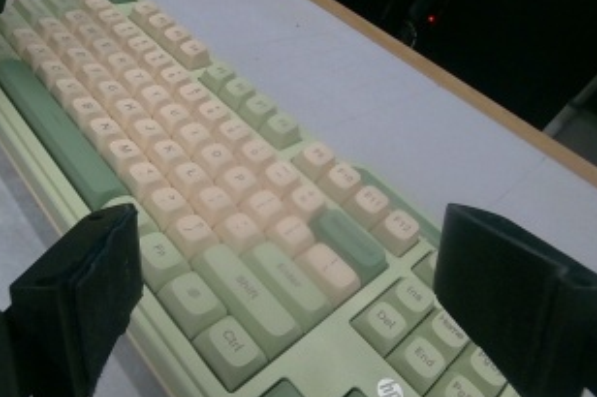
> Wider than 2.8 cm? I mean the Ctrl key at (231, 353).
no
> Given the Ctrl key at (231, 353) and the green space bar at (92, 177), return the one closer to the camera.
Ctrl key
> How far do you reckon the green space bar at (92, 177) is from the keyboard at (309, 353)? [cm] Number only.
11.8
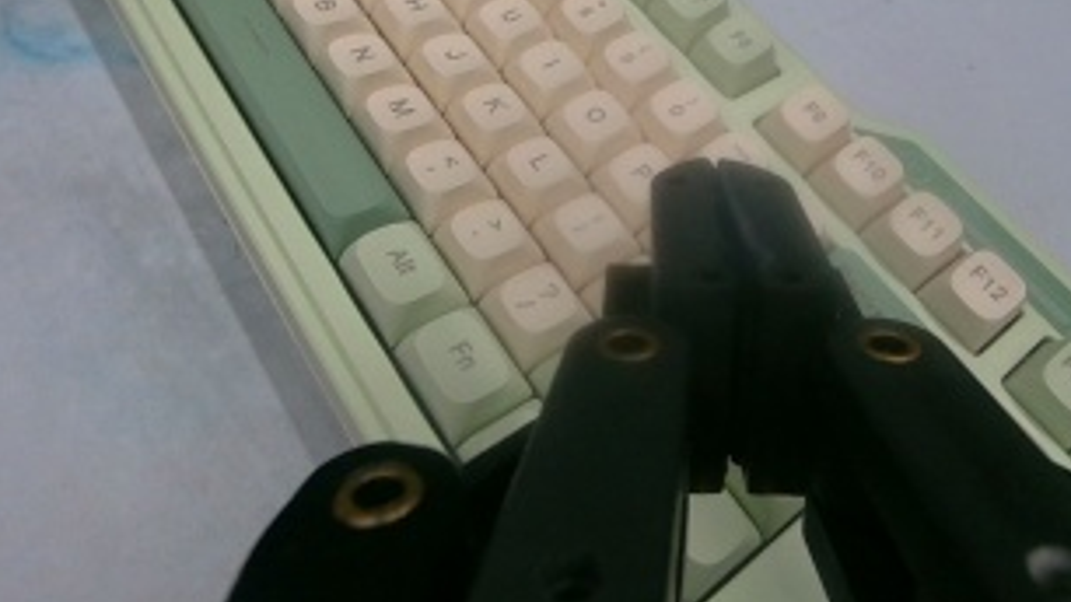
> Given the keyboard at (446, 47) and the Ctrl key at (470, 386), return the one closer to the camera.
Ctrl key
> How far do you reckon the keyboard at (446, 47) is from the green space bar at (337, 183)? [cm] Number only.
4.6
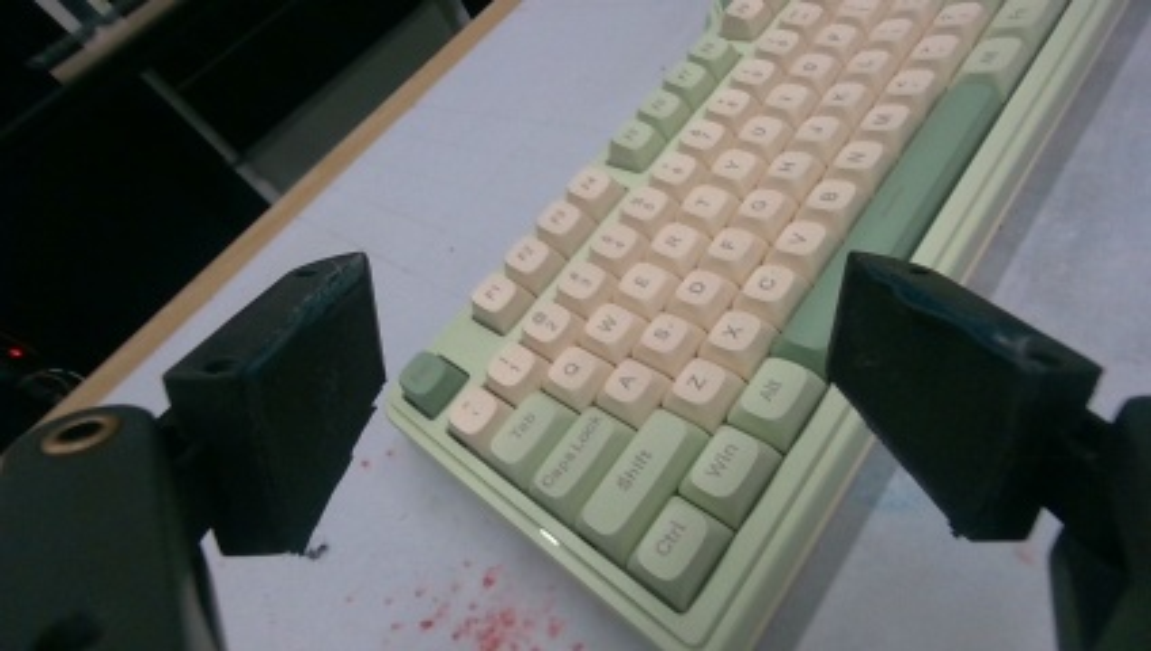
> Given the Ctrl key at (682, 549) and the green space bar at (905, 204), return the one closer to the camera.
Ctrl key
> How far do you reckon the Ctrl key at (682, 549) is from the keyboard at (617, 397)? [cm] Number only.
4.7
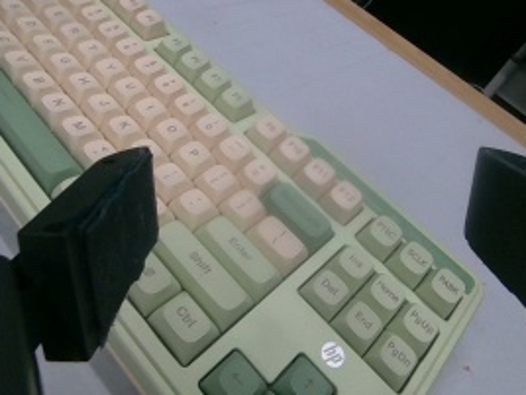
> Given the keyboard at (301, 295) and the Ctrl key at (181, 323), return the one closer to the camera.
Ctrl key
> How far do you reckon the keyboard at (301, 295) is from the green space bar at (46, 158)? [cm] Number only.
12.9
